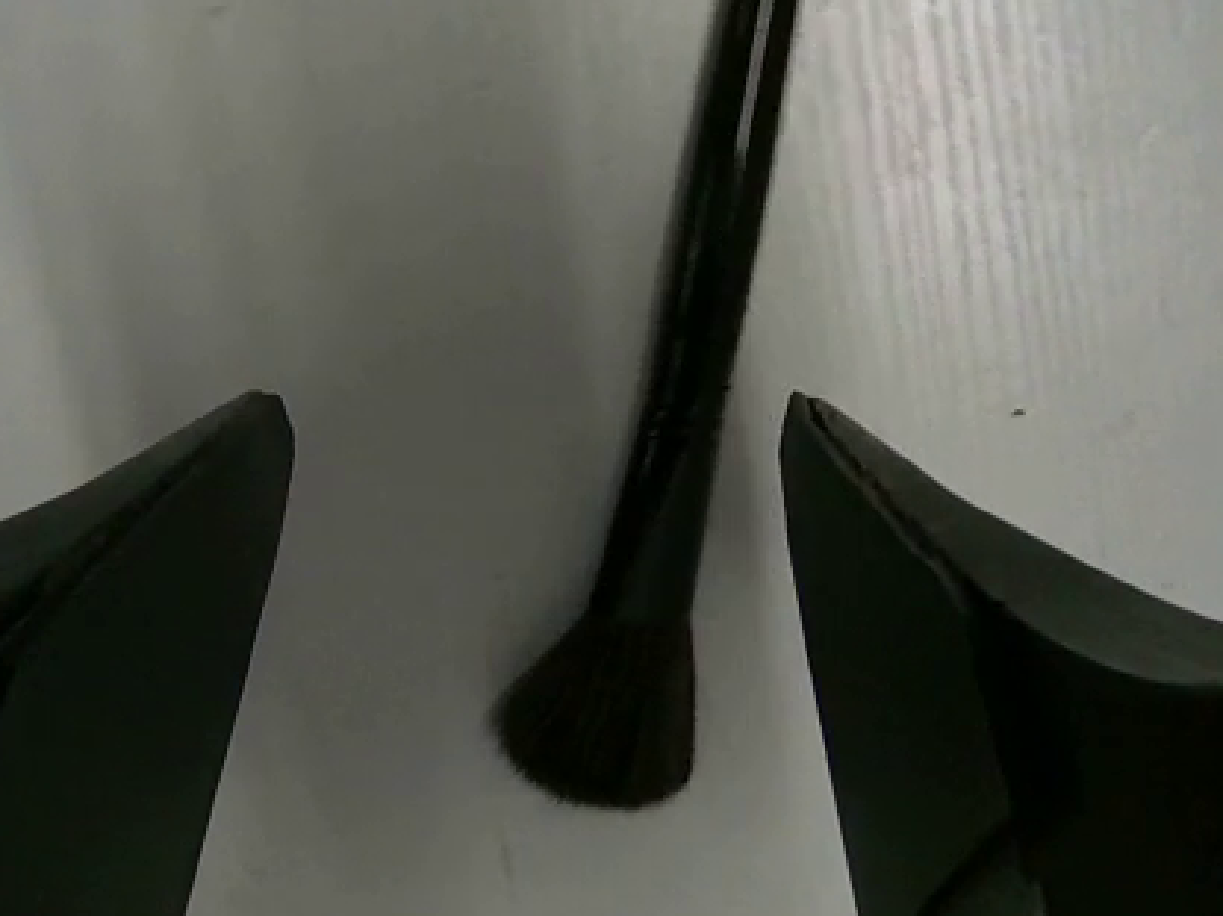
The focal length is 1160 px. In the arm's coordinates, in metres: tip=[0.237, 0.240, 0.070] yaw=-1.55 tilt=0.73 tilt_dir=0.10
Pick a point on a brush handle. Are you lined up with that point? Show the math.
Brush handle: pixel (649, 569)
Where the gripper would land, going straight down: (569, 337)
Offset right in the picture ≈ 0.015 m
Offset up in the picture ≈ -0.041 m
Picture right, in the arm's axes = (cos(yaw), sin(yaw)) = (cos(-1.55), sin(-1.55)) = (0.021, -1.000)
Picture up, in the arm's axes = (-sin(yaw), cos(yaw)) = (1.000, 0.021)
Move = offset right × picture right + offset up × picture up = 0.015 × (0.021, -1.000) + (-0.041) × (1.000, 0.021) = (-0.041, -0.016) m
New position = tip + move = (0.237, 0.240) + (-0.041, -0.016) = (0.196, 0.224) m
Length of the move = √((-0.041)² + (-0.016)²) = 0.044 m
Lined up (within 0.02 m)? 0.044 ≥ 0.02, so no
